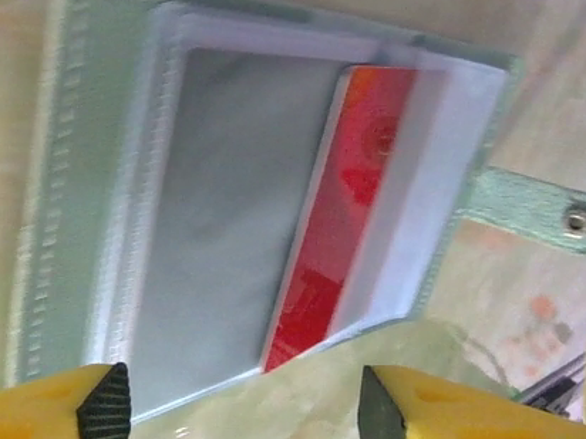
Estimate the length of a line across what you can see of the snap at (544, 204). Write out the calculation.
True size: about 2.1 cm
Edge pixels: (533, 239), (551, 184)
Size in the image = sqrt((551 - 533)^2 + (239 - 184)^2) = 58 px
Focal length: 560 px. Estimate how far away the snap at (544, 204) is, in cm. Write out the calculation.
Distance from the camera = focal length * true size / size in the image = 560 * 2.1 / 58 = 20.3 cm
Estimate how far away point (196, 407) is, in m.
0.161
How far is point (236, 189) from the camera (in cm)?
12.6
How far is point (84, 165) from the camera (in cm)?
10.6
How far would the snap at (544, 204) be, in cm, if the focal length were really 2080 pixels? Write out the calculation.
Distance from the camera = focal length * true size / size in the image = 2080 * 2.1 / 58 = 75.3 cm
